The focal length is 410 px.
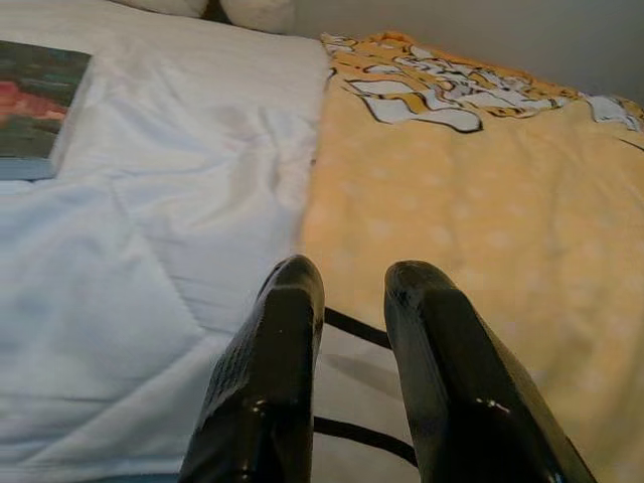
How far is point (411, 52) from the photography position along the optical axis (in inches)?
44.82

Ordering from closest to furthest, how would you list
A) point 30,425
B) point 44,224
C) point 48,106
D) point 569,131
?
point 30,425
point 44,224
point 48,106
point 569,131

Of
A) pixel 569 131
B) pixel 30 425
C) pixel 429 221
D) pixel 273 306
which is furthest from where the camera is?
pixel 569 131

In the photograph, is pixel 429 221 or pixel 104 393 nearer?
pixel 104 393

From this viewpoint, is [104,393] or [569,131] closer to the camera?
[104,393]

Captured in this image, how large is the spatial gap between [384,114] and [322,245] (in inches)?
7.97

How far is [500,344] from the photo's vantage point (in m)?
0.068

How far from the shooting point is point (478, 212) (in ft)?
0.768

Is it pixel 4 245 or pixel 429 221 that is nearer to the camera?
pixel 4 245

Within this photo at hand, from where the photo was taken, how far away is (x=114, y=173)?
216mm

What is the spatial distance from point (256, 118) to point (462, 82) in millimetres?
504

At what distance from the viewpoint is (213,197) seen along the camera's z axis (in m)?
0.216

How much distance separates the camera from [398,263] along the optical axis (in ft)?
0.336

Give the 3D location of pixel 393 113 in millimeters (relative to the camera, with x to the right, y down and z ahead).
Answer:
(66, -114, 372)

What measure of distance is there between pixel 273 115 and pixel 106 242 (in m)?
0.186

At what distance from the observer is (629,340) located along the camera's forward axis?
0.656 feet

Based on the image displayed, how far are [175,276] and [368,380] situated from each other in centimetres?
9.8

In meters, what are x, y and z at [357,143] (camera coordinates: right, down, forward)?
(0.025, -0.066, 0.285)

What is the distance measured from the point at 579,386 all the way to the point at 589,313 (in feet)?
0.121

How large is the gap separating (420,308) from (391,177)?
184mm

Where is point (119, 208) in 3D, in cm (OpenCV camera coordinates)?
(-9.9, -1.4, 19.8)

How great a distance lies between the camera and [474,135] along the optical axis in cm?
34.3

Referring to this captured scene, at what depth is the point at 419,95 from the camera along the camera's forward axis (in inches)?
18.99
